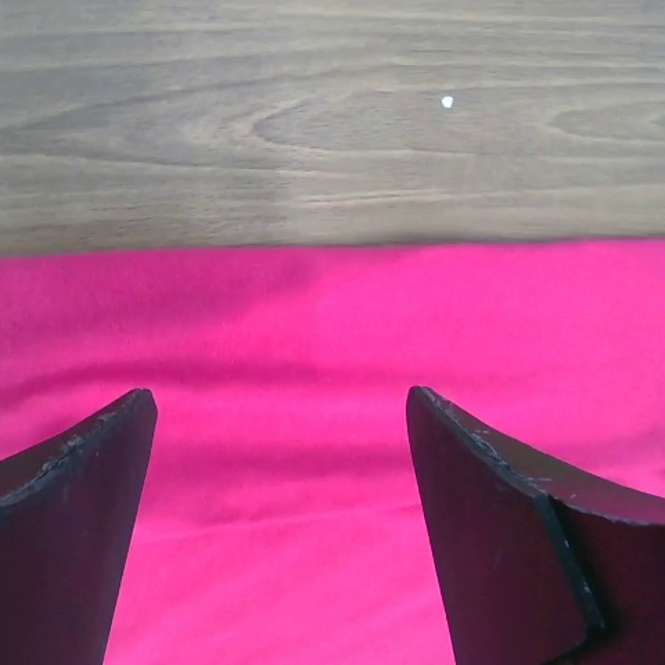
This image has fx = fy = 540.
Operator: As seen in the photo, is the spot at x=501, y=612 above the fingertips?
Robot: Nope
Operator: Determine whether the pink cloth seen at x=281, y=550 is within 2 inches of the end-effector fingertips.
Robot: Nope
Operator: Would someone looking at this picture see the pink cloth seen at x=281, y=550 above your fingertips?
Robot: Nope
